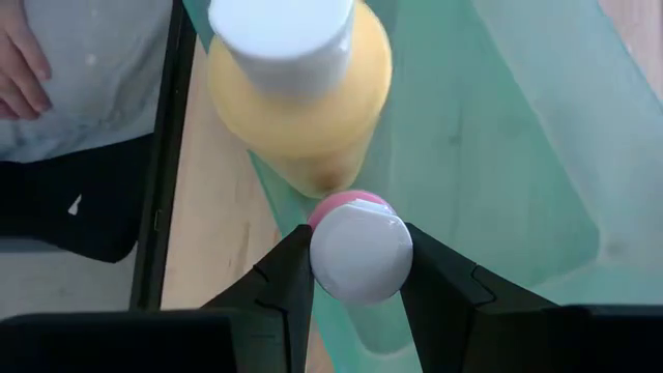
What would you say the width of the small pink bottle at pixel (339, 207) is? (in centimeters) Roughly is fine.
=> Best guess: 3 centimeters.
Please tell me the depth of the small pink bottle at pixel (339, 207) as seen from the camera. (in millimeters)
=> Maybe 91 millimeters.
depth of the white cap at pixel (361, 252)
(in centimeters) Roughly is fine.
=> It's roughly 9 centimeters from the lens.
